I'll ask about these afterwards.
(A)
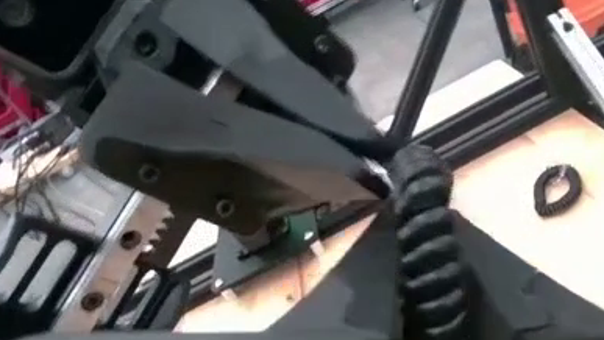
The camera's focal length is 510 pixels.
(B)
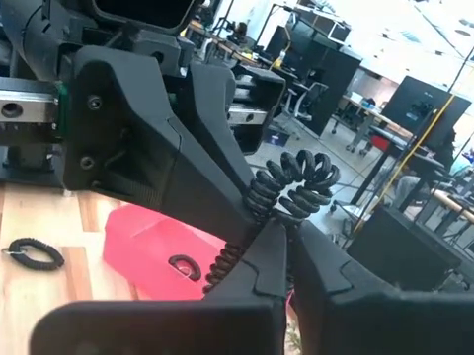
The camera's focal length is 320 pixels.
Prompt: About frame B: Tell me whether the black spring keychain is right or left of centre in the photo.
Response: Left

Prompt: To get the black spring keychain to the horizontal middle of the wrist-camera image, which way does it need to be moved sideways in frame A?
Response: Left

